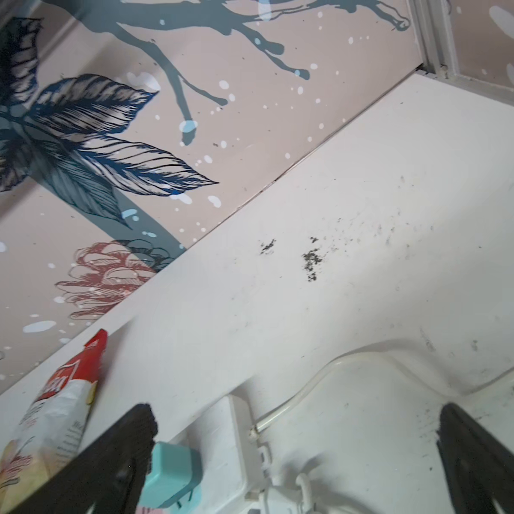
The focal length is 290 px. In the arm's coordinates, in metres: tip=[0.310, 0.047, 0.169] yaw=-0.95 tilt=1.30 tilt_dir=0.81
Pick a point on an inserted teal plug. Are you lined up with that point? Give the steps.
Inserted teal plug: at (173, 472)
Going straight down, the gripper lands at: (421, 484)
Error right in the picture ≈ -0.168 m
Error up in the picture ≈ 0.012 m
Picture right, in the arm's axes = (cos(yaw), sin(yaw)) = (cos(-0.95), sin(-0.95)) = (0.582, -0.813)
Picture up, in the arm's axes = (-sin(yaw), cos(yaw)) = (0.813, 0.582)
Move = error right · picture right + error up · picture up = -0.168 · (0.582, -0.813) + 0.012 · (0.813, 0.582) = (-0.088, 0.144) m
Target = tip + move = (0.310, 0.047) + (-0.088, 0.144) = (0.222, 0.191) m
Length of the move = √((-0.088)² + 0.144²) = 0.169 m
Lined up (within 0.02 m)? 0.169 ≥ 0.02, so no
